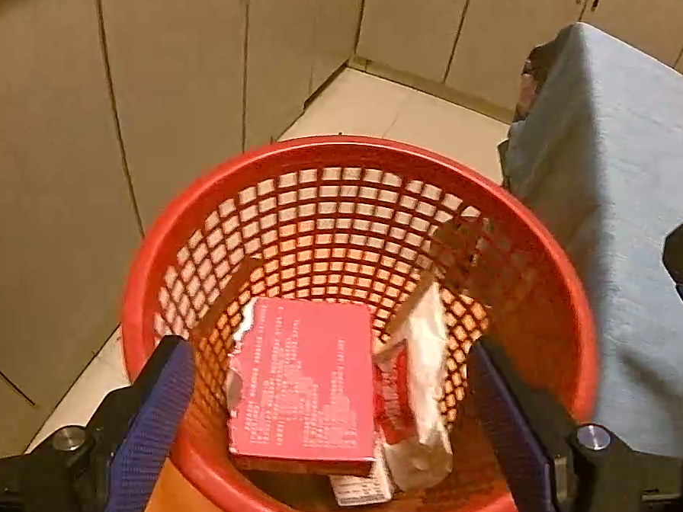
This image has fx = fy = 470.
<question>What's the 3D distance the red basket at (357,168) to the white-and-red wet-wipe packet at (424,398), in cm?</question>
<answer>around 13.5cm</answer>
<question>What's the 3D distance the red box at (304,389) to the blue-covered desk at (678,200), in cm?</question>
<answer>around 29.9cm</answer>
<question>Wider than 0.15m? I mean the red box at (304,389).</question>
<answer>no</answer>
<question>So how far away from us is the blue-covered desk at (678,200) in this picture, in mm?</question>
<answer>around 283mm</answer>
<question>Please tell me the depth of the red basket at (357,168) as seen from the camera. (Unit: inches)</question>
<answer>around 10.4in</answer>
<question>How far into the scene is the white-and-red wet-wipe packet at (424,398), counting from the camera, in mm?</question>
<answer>around 243mm</answer>
